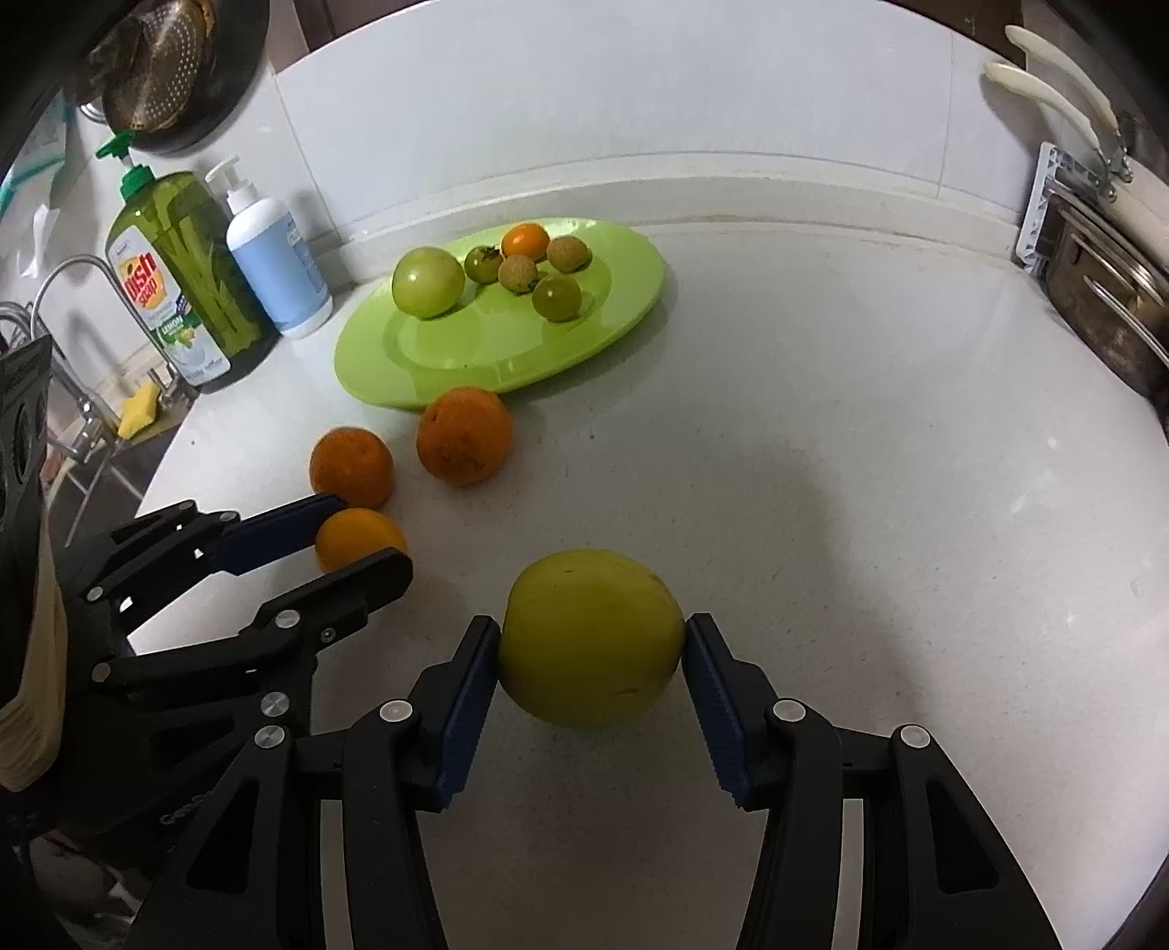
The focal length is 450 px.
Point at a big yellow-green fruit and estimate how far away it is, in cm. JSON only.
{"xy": [594, 634], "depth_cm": 9.9}
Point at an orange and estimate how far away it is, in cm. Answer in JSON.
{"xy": [465, 430], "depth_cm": 17.1}
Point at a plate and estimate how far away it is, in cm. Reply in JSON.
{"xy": [391, 357], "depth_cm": 25.4}
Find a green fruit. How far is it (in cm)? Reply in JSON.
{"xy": [428, 281], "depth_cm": 25.0}
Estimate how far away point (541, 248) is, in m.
0.286
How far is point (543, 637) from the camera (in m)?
0.101
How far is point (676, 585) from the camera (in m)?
0.159
